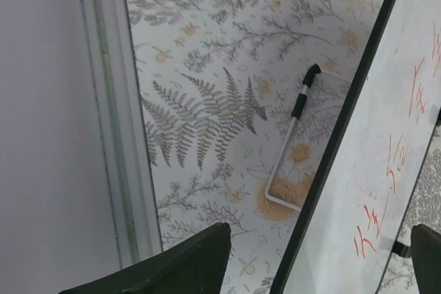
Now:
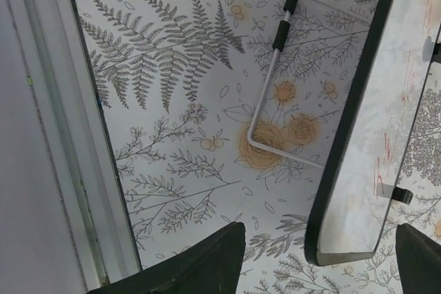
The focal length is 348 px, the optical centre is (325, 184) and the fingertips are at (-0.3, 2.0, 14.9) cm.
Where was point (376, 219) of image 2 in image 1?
[374, 270]
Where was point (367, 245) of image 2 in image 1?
out of view
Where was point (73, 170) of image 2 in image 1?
[127, 214]
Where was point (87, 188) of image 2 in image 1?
[136, 229]
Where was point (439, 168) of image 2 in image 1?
out of view
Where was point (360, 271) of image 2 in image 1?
out of view
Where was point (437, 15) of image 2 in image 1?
out of view
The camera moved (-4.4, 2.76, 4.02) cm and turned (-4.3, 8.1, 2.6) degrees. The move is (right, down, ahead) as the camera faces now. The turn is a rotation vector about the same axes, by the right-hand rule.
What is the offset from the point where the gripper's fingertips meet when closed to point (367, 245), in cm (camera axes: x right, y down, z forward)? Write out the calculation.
Same point in image 1: out of view, so can't triangulate
Depth by eye ≈ 26.8 cm
Right of the camera = (x - centre x) * depth / focal length = (367 - 325) * 26.8 / 348 = 3.2 cm
Down from the camera = (y - centre y) * depth / focal length = (245 - 184) * 26.8 / 348 = 4.7 cm
From the fingertips = (right, down, depth) - fingertips = (3.2, 4.7, 26.8) - (-0.3, 2.0, 14.9) = (3.5, 2.7, 11.9) cm
Is that point where the fingertips would close? no
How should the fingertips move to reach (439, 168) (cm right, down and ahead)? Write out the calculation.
Same point in image 1: out of view, so can't triangulate
Depth by eye ≈ 38.2 cm
Right of the camera = (x - centre x) * depth / focal length = (439 - 325) * 38.2 / 348 = 12.5 cm
Down from the camera = (y - centre y) * depth / focal length = (168 - 184) * 38.2 / 348 = -1.8 cm
From the fingertips = (right, down, depth) - fingertips = (12.5, -1.8, 38.2) - (-0.3, 2.0, 14.9) = (12.8, -3.8, 23.3) cm
Is that point where the fingertips would close? no
